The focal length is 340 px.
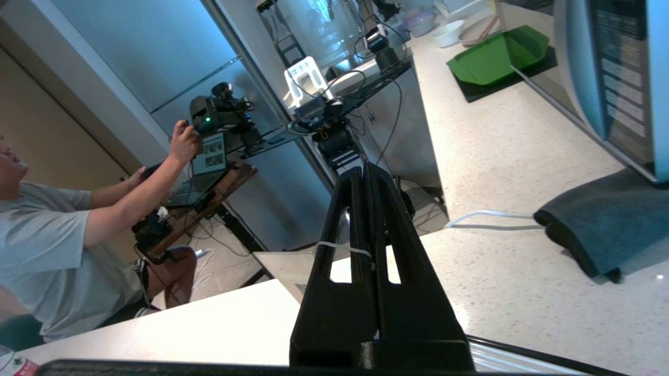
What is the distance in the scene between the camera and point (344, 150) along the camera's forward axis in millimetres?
1345

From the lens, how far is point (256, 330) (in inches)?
21.63

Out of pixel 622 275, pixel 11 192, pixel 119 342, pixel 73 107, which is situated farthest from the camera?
pixel 73 107

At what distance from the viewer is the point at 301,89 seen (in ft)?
4.373

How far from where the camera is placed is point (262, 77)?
1.587 metres

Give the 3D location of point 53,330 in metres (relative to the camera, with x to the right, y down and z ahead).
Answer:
(-0.981, 0.486, 1.155)

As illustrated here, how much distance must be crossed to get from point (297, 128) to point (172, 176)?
0.475 meters

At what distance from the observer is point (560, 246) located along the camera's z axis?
1.312ft

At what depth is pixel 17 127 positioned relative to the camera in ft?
7.469

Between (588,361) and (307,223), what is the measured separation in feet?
5.645

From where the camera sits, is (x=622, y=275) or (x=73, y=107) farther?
(x=73, y=107)

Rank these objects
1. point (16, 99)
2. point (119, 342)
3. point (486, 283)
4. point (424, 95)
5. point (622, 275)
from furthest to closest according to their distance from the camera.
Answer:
point (16, 99) → point (424, 95) → point (119, 342) → point (486, 283) → point (622, 275)

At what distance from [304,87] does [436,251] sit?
3.338 ft

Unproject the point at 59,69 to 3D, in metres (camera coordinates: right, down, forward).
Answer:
(-2.061, -0.897, 2.474)

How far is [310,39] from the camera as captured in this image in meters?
1.640

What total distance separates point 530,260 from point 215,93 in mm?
1326

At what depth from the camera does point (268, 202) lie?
1.919 m

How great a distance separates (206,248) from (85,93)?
1780 mm

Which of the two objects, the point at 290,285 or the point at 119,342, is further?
the point at 119,342

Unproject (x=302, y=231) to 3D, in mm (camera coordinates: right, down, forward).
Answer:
(-206, 247, 2016)

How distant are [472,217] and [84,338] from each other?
98.2 centimetres

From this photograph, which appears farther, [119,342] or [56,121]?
[56,121]

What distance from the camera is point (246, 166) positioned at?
4.635 ft
